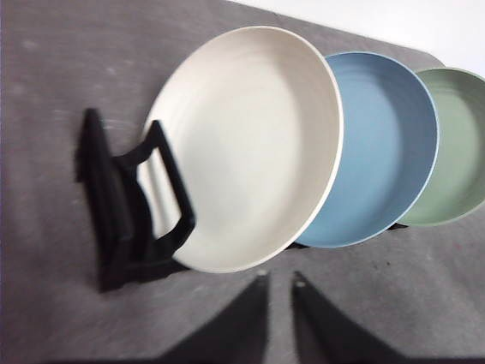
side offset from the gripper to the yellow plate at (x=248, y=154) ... 3cm left
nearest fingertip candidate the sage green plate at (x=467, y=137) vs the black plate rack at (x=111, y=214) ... The black plate rack
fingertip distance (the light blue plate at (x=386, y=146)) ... 28cm
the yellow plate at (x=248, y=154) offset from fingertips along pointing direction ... 22cm
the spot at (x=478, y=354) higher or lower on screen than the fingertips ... Lower
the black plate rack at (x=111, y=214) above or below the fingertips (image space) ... Above
